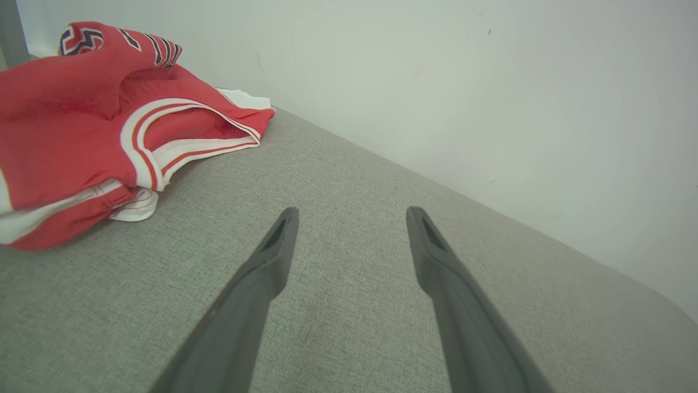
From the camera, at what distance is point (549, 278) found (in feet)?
1.119

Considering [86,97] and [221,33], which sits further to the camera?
[221,33]

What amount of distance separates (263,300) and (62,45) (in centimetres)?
29.9

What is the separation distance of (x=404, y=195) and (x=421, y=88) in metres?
0.295

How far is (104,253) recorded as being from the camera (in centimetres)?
17.2

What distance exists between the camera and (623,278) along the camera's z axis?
0.453 meters

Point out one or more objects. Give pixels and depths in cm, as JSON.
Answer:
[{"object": "lettering", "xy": [82, 39], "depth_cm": 20.2}]

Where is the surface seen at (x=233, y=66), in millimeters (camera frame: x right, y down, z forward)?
(-261, -321, 582)

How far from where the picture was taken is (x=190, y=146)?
0.254 metres

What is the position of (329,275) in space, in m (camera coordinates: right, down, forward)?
(-0.017, 0.055, 0.219)

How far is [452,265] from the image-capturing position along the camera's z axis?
78mm

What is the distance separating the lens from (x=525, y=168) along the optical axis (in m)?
0.573

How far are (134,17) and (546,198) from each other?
1.028m

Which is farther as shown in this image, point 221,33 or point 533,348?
point 221,33

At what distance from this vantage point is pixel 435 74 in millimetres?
517

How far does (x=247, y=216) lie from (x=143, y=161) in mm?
86

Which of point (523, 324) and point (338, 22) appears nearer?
point (523, 324)

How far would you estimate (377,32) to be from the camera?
0.500m
